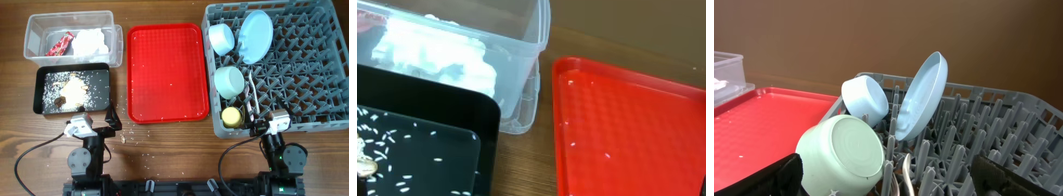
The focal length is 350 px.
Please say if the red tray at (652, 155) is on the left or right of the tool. Right
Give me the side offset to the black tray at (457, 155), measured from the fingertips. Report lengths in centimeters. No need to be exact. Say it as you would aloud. Left: seven centimetres
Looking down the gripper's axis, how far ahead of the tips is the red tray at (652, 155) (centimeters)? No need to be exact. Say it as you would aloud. Twenty-three centimetres
